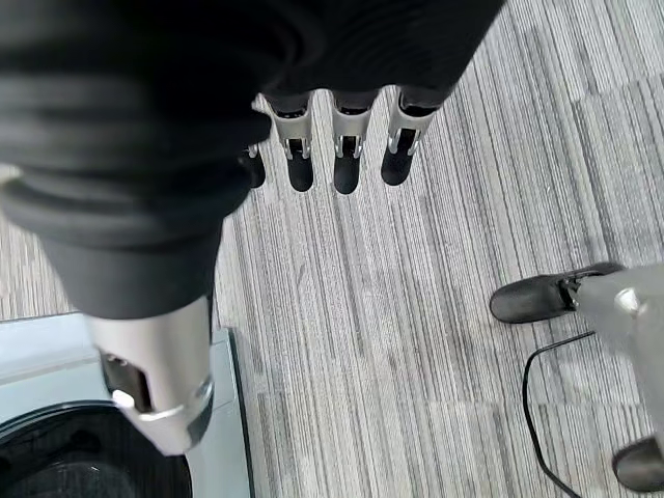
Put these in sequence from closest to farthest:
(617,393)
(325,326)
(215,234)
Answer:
(215,234) < (617,393) < (325,326)

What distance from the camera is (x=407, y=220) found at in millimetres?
620

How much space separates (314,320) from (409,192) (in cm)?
32.5

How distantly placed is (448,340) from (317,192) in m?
0.388

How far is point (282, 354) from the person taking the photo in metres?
0.754

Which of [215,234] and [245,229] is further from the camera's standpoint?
[245,229]

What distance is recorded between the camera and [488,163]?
1.860 feet

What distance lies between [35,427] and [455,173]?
2.438 feet

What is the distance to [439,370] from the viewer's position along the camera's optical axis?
0.599 metres

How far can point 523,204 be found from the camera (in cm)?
54.5

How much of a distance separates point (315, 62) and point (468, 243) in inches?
22.57

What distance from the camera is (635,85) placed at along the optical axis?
1.599 ft

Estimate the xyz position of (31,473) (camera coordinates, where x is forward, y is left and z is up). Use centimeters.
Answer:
(40.2, 35.4, -26.0)

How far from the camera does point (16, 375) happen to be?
453 mm

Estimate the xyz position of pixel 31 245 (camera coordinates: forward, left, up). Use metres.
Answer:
(1.250, 1.085, 0.074)

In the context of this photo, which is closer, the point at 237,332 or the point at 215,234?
the point at 215,234

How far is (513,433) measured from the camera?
54.9cm

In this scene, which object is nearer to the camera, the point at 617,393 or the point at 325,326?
the point at 617,393

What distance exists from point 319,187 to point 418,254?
249mm

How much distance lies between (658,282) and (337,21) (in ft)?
1.179

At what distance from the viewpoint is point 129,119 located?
0.137 feet

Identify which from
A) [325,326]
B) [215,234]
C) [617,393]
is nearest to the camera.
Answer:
[215,234]

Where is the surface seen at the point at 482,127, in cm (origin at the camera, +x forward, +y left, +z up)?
(57.4, -29.2, 24.1)
